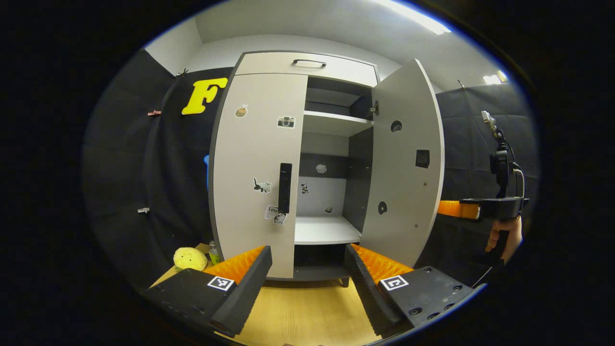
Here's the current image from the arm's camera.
Prompt: Of the spot at (253, 131) and the spot at (324, 99), which sits deeper in the scene? Return JSON.
Response: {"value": "spot at (324, 99)"}

Prompt: For the spot at (329, 262) and the spot at (360, 80), which is farther from the camera? Return JSON.
Response: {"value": "spot at (329, 262)"}

Prompt: Need depth of the spot at (243, 236) from the camera. In cm, please. Return JSON.
Response: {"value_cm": 43.1}

Prompt: Please report the distance between the lens and the spot at (287, 91). In cm, please. Return JSON.
Response: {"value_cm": 40.8}

Prompt: Is the spot at (346, 93) less than 32 centimetres out from the lens? Return JSON.
Response: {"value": false}

Prompt: Could you tell me how far apart the spot at (287, 91) and the spot at (346, 93) really are? In cm, please. Return JSON.
Response: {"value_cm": 27.8}

